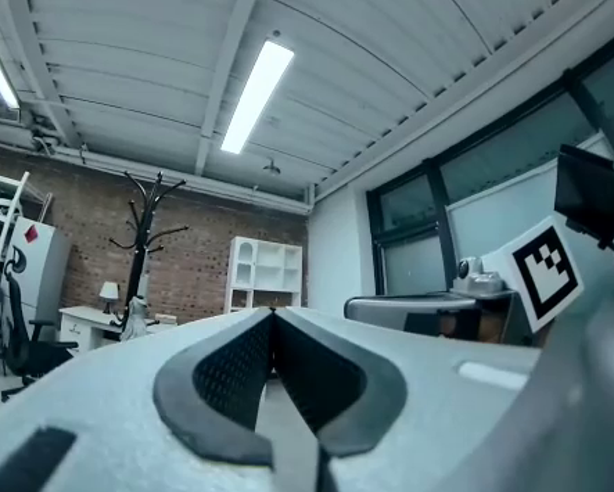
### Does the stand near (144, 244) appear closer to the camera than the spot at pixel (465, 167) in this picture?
Yes.

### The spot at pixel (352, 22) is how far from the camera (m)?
Approx. 0.950 m.

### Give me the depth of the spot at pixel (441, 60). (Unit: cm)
Approx. 118.6 cm.

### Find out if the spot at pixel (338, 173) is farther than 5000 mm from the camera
No.

